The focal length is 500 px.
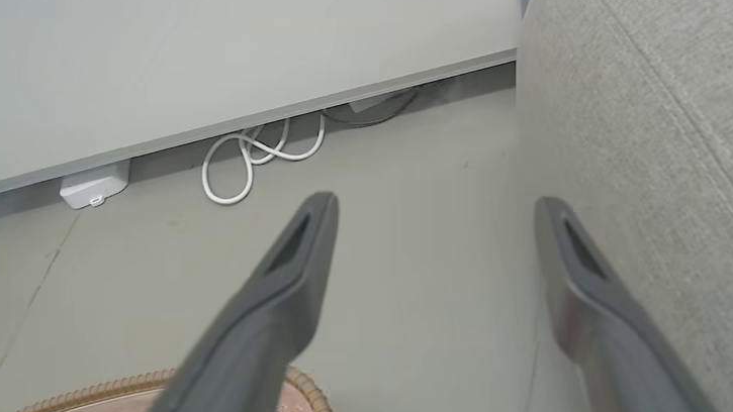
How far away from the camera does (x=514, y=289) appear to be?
1.677 ft

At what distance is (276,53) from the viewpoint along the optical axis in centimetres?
65.5

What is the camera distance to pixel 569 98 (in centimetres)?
24.3

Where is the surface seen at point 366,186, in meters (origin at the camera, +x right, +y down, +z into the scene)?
(0.001, -0.028, 0.681)

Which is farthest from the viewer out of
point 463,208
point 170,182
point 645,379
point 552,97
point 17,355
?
point 170,182

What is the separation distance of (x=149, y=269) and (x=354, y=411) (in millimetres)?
363

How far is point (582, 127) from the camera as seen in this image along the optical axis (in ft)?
0.748

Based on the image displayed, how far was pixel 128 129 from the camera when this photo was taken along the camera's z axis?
29.09 inches

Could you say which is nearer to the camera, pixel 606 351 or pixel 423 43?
pixel 606 351

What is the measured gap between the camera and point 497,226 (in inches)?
22.45

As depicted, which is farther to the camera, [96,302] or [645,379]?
[96,302]

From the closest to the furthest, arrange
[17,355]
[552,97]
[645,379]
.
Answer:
1. [645,379]
2. [552,97]
3. [17,355]

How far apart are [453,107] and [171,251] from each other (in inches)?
17.49

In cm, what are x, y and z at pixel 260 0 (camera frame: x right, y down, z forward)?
(-12.6, -24.8, 60.4)

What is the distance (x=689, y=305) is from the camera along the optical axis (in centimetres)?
14.8

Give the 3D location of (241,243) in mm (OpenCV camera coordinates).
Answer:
(-161, 48, 678)

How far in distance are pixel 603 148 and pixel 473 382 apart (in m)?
0.321

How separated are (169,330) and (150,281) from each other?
0.307ft

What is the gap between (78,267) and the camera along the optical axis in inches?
29.20

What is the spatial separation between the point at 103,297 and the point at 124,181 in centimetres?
22.2

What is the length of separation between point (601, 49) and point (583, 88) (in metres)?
0.020

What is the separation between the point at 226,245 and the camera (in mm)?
683

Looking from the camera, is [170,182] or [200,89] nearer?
[200,89]
